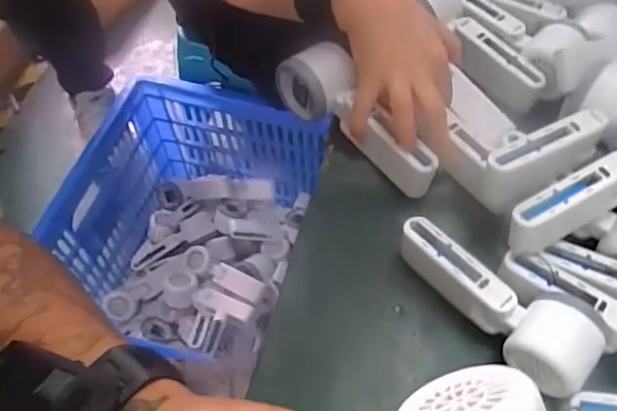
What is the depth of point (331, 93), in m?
0.465
